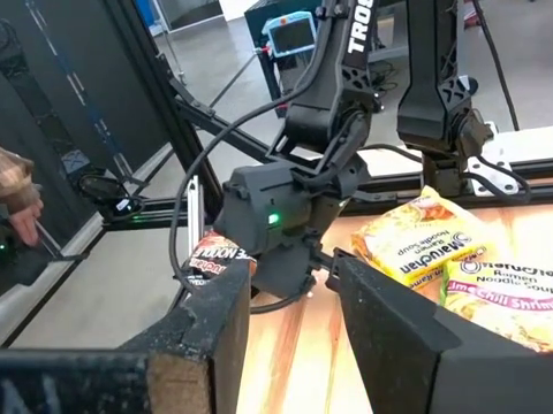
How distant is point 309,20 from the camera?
2171mm

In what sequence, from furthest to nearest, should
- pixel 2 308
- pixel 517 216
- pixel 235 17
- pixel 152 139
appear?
1. pixel 235 17
2. pixel 152 139
3. pixel 2 308
4. pixel 517 216

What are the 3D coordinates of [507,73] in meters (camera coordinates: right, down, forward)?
(1.506, -0.878, 2.496)

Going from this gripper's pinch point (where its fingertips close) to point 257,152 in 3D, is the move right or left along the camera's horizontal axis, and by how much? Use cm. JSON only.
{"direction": "left", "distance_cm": 3.3}

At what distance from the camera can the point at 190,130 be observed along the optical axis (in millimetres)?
544

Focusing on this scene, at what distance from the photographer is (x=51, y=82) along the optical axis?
2.289 m

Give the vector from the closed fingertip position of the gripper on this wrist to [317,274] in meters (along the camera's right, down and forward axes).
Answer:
(0.049, 0.071, 0.389)

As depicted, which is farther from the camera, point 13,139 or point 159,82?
point 13,139

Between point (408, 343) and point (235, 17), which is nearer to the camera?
point (408, 343)

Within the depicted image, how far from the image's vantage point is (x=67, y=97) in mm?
2385

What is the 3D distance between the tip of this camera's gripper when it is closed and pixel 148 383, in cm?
7.7

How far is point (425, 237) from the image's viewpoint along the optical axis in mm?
455

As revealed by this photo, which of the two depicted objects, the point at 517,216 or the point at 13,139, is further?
the point at 13,139

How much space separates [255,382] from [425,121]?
360mm

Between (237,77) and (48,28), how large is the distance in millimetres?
1759

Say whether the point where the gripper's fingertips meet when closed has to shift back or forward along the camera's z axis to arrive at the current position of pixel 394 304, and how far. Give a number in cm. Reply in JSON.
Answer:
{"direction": "back", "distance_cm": 3.4}

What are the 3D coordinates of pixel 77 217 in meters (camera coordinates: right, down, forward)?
(-1.346, 0.074, 2.433)

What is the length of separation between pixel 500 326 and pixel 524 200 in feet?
0.703

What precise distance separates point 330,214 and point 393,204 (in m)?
0.190

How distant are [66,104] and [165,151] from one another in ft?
2.769

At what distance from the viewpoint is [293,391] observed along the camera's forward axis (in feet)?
1.255

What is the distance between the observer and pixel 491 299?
0.368 m

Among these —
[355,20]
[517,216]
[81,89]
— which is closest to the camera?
[355,20]

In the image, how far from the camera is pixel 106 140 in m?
2.663

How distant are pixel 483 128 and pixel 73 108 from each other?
2.603 meters

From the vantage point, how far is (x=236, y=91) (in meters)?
3.562

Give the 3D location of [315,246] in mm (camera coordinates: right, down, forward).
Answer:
(42, 44, 413)
